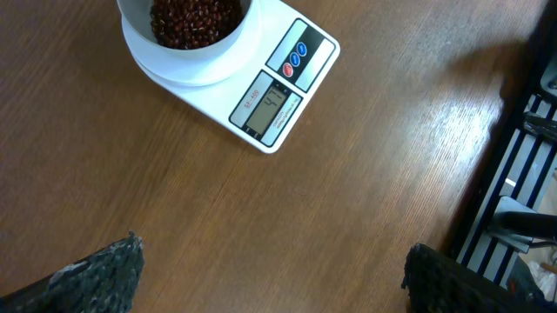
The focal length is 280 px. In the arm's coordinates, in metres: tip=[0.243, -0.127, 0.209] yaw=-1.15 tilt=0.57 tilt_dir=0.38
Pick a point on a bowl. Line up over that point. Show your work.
Bowl: pixel (190, 55)
Spot straight below the gripper: (272, 210)
Gap right in the image ≈ -0.077 m
Gap up in the image ≈ 0.141 m
Image right, in the arm's axes = (cos(yaw), sin(yaw)) = (cos(-1.15), sin(-1.15)) = (0.408, -0.913)
Image up, in the arm's axes = (-sin(yaw), cos(yaw)) = (0.913, 0.408)
Move = gap right × image right + gap up × image up = -0.077 × (0.408, -0.913) + 0.141 × (0.913, 0.408) = (0.097, 0.128) m
Goal = tip + move = (0.243, -0.127) + (0.097, 0.128) = (0.340, 0.001) m
Length of the move = √(0.097² + 0.128²) = 0.161 m
Lined up before the move (within 0.02 m)? 0.161 ≥ 0.02, so no
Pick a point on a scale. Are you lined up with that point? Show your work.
Scale: pixel (250, 87)
Spot straight below the gripper: (272, 210)
Gap right in the image ≈ -0.026 m
Gap up in the image ≈ 0.132 m
Image right, in the arm's axes = (cos(yaw), sin(yaw)) = (cos(-1.15), sin(-1.15)) = (0.408, -0.913)
Image up, in the arm's axes = (-sin(yaw), cos(yaw)) = (0.913, 0.408)
Move = gap right × image right + gap up × image up = -0.026 × (0.408, -0.913) + 0.132 × (0.913, 0.408) = (0.110, 0.078) m
Goal = tip + move = (0.243, -0.127) + (0.110, 0.078) = (0.353, -0.049) m
Length of the move = √(0.110² + 0.078²) = 0.135 m
Lined up (within 0.02 m)? 0.135 ≥ 0.02, so no
